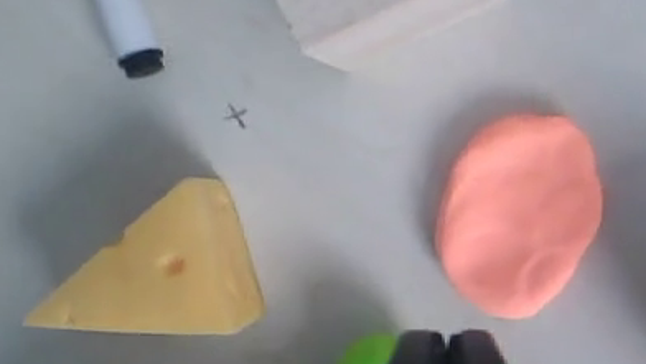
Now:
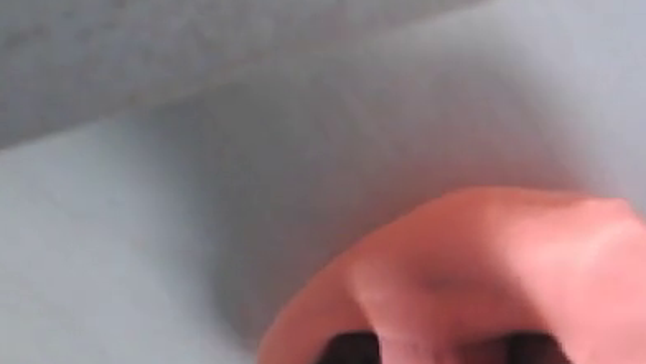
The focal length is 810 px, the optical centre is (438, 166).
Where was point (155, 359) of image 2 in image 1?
[376, 204]
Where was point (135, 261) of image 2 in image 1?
[365, 153]
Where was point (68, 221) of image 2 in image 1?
[334, 137]
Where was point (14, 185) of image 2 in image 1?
[310, 122]
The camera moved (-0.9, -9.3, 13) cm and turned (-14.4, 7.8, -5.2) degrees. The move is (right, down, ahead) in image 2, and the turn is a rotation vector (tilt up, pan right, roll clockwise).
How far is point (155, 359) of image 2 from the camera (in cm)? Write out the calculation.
Same point in image 1: (376, 204)
Lens distortion: small
Without the rotation = (376, 204) rotated by (14.4, -7.8, 5.2) degrees = (266, -15)
Parallax in y = -15 - 359 = -374 px
Pixels from centre = -15 - 166 = -181 px
Depth = (focal length * move down - pixels from centre * move ahead) / parallax = (810 * (-9.3) - (-181) * 13) / (-374) = (-7533 - (-2353)) / (-374) = -5180 / (-374) = 13.9 cm
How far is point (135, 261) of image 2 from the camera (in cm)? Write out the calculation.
Same point in image 1: (365, 153)
Lens distortion: small
Without the rotation = (365, 153) rotated by (14.4, -7.8, 5.2) degrees = (258, -71)
Parallax in y = -71 - 261 = -332 px
Pixels from centre = -71 - 166 = -237 px
Depth = (focal length * move down - pixels from centre * move ahead) / parallax = (810 * (-9.3) - (-237) * 13) / (-332) = (-7533 - (-3081)) / (-332) = -4452 / (-332) = 13.4 cm
